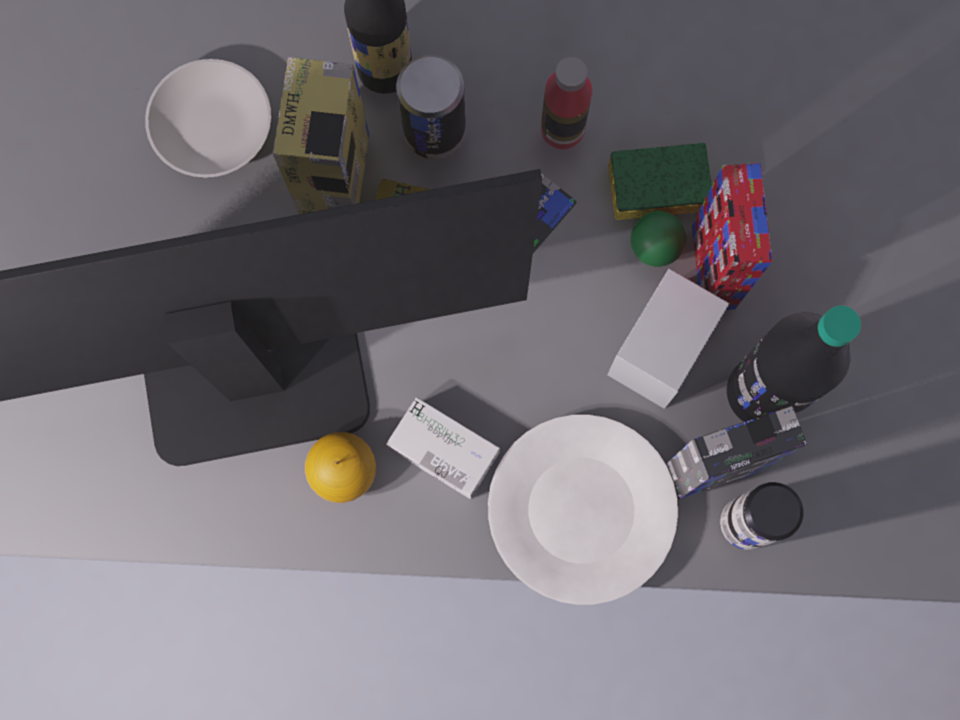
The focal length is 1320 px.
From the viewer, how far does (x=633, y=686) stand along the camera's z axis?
7.001ft

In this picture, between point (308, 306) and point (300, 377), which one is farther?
point (300, 377)

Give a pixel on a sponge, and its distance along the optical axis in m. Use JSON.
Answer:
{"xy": [659, 180], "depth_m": 1.359}

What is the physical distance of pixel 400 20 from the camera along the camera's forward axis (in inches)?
50.47

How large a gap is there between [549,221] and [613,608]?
3.151 ft

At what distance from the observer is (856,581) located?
131.0cm

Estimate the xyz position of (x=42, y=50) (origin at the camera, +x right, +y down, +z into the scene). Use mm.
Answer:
(-472, -334, 1427)

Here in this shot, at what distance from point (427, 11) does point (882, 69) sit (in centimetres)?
49.3

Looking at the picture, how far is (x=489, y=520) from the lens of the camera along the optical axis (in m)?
1.301

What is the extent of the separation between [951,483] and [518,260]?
1.721ft

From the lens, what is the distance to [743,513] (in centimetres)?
120.1

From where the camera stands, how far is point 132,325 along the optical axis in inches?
43.21

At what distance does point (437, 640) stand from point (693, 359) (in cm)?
103.6

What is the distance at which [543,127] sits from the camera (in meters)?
1.380

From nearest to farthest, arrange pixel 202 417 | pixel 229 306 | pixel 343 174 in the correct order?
1. pixel 229 306
2. pixel 343 174
3. pixel 202 417

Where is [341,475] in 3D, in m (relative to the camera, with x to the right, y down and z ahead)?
(-0.133, 0.111, 1.270)

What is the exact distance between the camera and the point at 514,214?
1008 mm

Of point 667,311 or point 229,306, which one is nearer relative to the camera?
point 229,306
